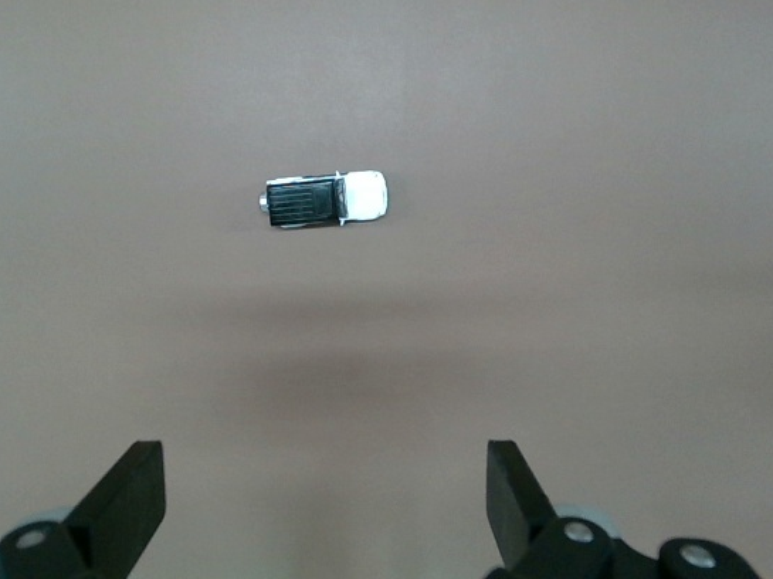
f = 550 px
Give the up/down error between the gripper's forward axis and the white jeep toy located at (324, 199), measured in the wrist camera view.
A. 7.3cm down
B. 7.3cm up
B. 7.3cm up
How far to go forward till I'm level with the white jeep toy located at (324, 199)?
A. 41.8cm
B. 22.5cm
A. 41.8cm
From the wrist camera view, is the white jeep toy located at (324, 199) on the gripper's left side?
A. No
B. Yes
B. Yes
